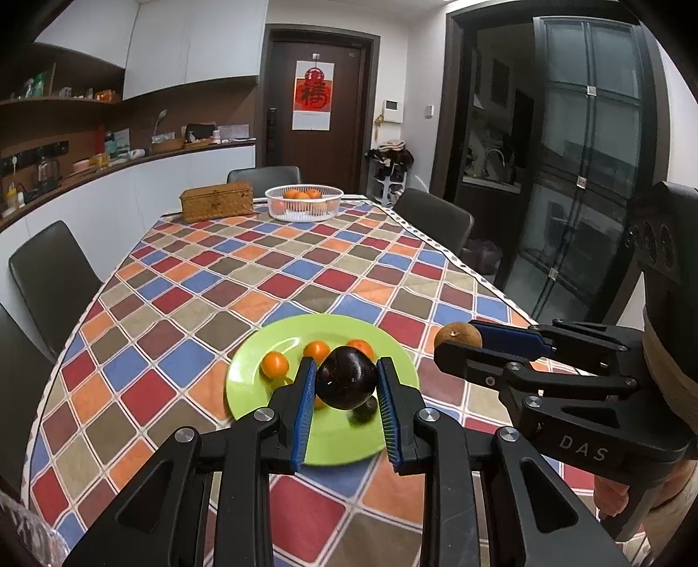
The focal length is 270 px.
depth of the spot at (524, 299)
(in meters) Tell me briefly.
1.32 m, roughly.
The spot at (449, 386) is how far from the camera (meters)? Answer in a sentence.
I'd say 0.31 m.
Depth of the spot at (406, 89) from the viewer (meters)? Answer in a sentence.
I'd estimate 1.80 m.
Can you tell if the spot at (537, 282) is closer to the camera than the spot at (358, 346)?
No
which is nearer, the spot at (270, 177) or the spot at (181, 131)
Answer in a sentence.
The spot at (270, 177) is nearer.
